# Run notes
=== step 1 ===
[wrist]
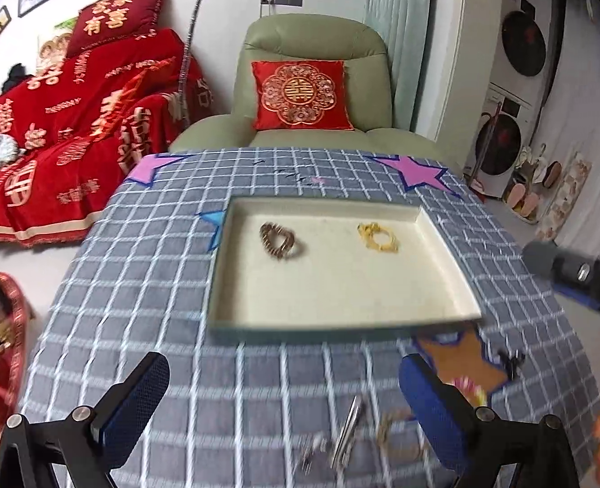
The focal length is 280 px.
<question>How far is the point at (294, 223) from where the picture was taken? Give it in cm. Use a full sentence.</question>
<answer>The point at (294, 223) appears at a camera distance of 38.3 cm.</answer>
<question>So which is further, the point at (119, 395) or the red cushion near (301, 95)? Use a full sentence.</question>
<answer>Checking the point at (119, 395) against the red cushion near (301, 95), the farther from the camera turns out to be the red cushion near (301, 95).</answer>
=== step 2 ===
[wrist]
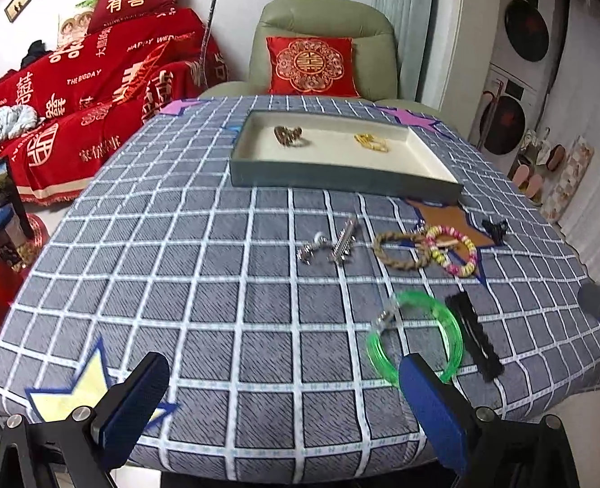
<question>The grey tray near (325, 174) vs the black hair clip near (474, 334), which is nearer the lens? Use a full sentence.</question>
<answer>Measured from the camera, the closer of the grey tray near (325, 174) and the black hair clip near (474, 334) is the black hair clip.</answer>
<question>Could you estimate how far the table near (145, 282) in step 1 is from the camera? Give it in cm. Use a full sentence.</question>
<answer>The distance between the lens and the table near (145, 282) in step 1 is 28.4 cm.</answer>
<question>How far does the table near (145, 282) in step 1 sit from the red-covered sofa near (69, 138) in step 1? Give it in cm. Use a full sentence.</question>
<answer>Taking depth into account, the red-covered sofa near (69, 138) in step 1 and the table near (145, 282) in step 1 are 146.3 cm apart.</answer>
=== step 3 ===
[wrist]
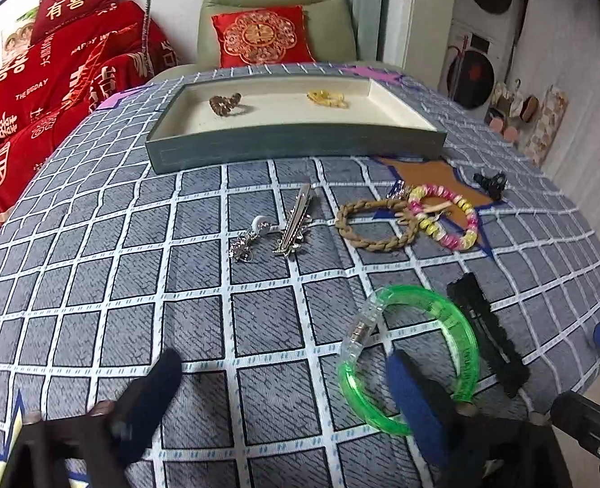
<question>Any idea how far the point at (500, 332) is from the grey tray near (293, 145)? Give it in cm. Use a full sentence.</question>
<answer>The 3D distance between the point at (500, 332) and the grey tray near (293, 145) comes to 21.3 cm.</answer>
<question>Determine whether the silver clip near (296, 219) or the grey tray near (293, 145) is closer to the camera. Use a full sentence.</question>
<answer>Of the grey tray near (293, 145) and the silver clip near (296, 219), the one nearer the lens is the silver clip.</answer>
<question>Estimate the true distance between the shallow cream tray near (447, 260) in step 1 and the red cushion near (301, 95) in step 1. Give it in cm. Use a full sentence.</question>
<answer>The estimated distance from the red cushion near (301, 95) in step 1 to the shallow cream tray near (447, 260) in step 1 is 97.6 cm.</answer>
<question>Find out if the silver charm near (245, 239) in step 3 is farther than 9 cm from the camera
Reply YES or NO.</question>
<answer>YES</answer>
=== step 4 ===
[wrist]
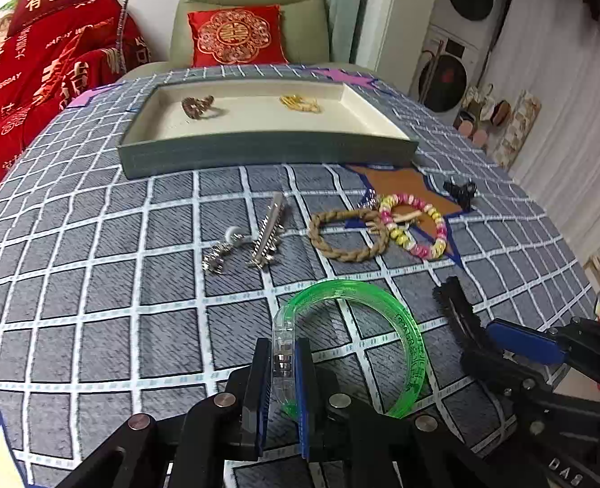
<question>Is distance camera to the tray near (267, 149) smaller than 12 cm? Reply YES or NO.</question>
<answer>NO</answer>
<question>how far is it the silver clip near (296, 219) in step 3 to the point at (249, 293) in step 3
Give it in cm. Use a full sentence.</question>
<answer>As the crow flies, the silver clip near (296, 219) in step 3 to the point at (249, 293) in step 3 is 5.9 cm.</answer>
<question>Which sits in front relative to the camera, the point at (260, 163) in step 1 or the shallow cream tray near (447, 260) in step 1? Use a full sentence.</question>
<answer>Looking at the point at (260, 163) in step 1 and the shallow cream tray near (447, 260) in step 1, the camera sits closer to the shallow cream tray near (447, 260) in step 1.</answer>
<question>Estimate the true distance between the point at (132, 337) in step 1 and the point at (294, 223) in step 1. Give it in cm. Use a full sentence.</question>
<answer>The straight-line distance between the point at (132, 337) in step 1 and the point at (294, 223) in step 1 is 25.2 cm.</answer>
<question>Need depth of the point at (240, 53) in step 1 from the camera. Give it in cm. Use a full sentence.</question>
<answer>The image puts the point at (240, 53) in step 1 at a depth of 115.6 cm.</answer>
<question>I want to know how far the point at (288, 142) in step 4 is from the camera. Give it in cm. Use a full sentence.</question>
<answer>Seen from the camera, the point at (288, 142) in step 4 lies at a depth of 22.9 cm.</answer>
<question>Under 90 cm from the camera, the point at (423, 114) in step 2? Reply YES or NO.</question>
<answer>YES</answer>
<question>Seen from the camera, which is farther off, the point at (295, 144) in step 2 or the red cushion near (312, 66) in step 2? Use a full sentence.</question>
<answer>When the point at (295, 144) in step 2 and the red cushion near (312, 66) in step 2 are compared by camera distance, the farther is the red cushion near (312, 66) in step 2.</answer>
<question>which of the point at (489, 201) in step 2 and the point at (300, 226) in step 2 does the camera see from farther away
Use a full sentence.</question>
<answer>Of the point at (489, 201) in step 2 and the point at (300, 226) in step 2, the one with the larger depth is the point at (489, 201) in step 2.</answer>
